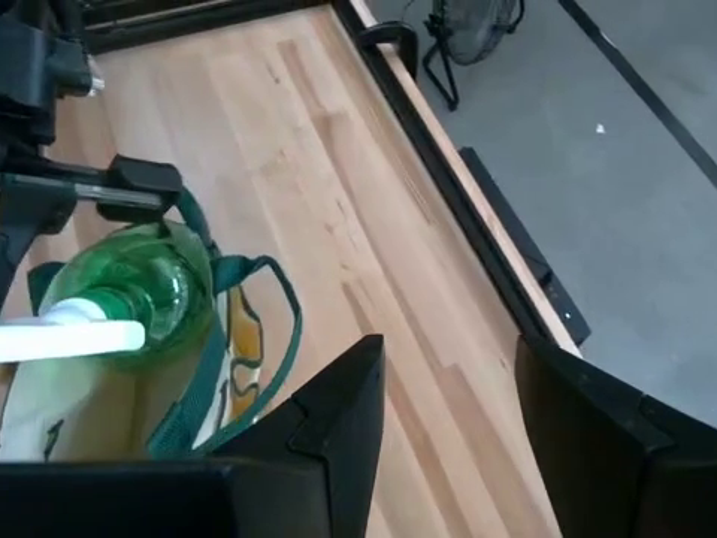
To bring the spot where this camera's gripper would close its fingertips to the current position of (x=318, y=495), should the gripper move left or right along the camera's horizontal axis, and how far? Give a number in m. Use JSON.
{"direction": "left", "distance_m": 0.027}

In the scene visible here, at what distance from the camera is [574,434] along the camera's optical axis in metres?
0.073

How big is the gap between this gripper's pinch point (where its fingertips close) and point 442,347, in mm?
355

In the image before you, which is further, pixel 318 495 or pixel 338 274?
pixel 338 274

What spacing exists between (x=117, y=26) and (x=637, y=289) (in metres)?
1.439

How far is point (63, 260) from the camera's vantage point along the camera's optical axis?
50.1 centimetres

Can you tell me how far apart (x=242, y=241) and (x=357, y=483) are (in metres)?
0.452

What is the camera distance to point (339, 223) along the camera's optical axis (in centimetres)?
51.6

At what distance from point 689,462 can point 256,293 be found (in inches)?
17.84

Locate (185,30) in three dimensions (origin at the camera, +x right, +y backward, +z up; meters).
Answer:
(-0.218, -0.642, 0.304)

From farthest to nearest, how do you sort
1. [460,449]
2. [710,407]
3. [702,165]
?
[702,165] > [710,407] > [460,449]

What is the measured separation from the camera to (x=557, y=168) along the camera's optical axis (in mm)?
1610

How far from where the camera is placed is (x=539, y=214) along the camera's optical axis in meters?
1.526

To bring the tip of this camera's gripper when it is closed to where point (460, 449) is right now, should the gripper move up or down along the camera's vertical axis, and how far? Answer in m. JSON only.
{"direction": "down", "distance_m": 0.138}

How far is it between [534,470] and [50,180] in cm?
40.1

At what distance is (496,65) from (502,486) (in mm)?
1789

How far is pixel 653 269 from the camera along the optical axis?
1.434 meters

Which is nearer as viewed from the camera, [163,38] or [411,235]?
[411,235]

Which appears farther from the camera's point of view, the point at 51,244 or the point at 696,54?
the point at 696,54

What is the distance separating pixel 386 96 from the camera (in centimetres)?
59.2

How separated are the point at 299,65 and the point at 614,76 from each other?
5.558ft

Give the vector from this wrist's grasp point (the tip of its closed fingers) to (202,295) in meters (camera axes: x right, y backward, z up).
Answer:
(-0.115, -0.195, 0.003)

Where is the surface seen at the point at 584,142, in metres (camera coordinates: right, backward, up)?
(0.817, -1.662, 0.456)

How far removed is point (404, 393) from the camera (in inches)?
17.14

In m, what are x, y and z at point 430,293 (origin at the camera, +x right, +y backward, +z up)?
(0.073, -0.478, -0.025)

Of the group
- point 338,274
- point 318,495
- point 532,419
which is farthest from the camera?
point 338,274

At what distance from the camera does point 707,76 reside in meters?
1.816
